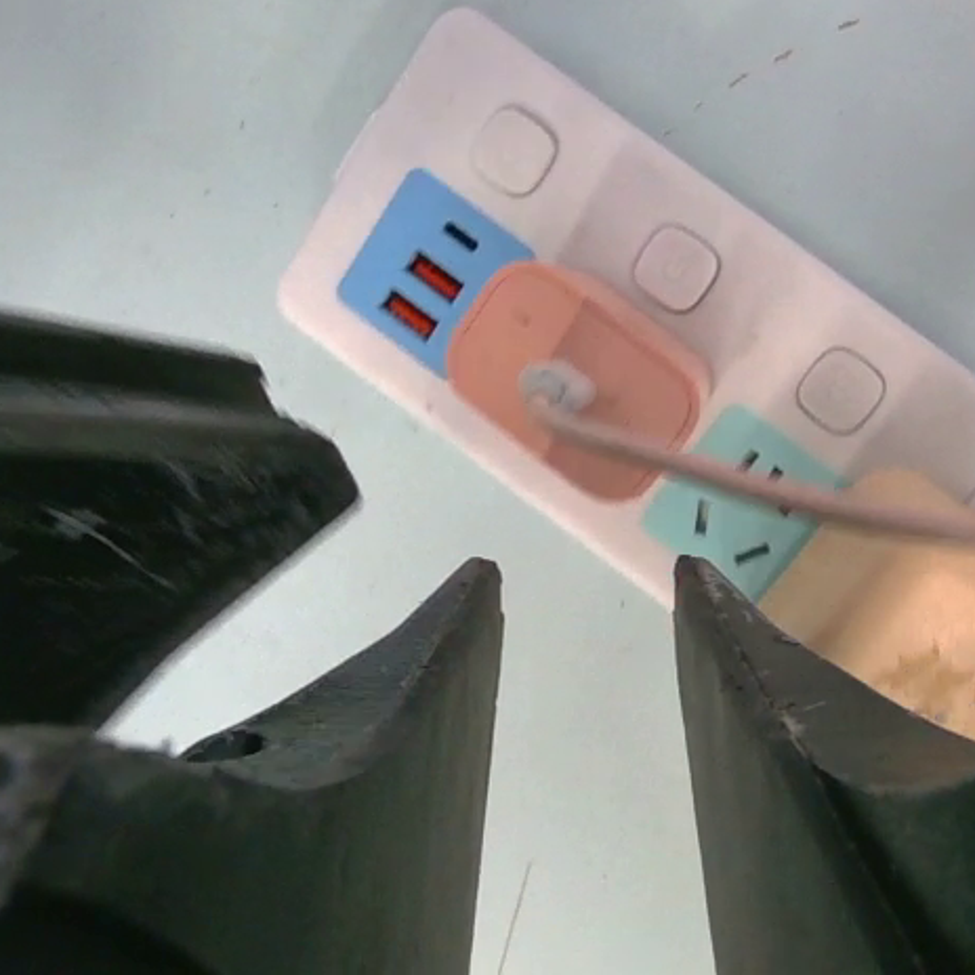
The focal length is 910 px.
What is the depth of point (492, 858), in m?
0.248
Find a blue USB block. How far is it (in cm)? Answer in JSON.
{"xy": [436, 249], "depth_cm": 19.5}
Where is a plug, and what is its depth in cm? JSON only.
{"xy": [969, 633], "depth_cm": 13.0}
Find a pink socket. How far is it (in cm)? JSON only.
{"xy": [547, 314], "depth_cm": 14.9}
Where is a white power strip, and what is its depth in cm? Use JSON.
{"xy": [492, 150], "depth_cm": 19.0}
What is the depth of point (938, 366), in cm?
18.3
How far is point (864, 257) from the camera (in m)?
0.209
